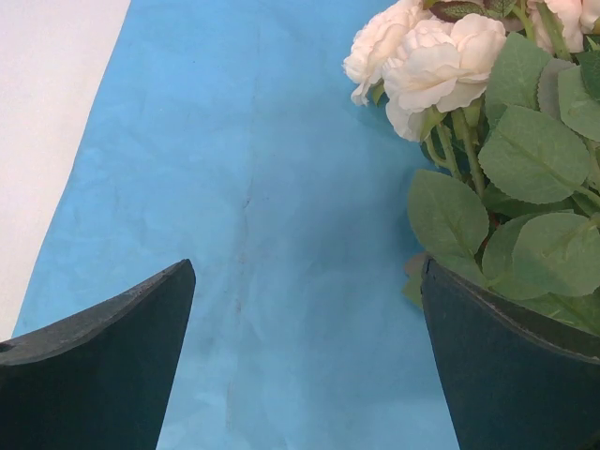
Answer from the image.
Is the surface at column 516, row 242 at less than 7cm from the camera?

No

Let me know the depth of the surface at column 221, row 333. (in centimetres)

Approximately 21.2cm

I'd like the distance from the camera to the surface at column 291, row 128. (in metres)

Approximately 0.262m

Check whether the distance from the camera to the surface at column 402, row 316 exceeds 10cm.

Yes

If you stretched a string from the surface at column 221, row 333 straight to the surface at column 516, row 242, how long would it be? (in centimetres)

Approximately 14.7cm

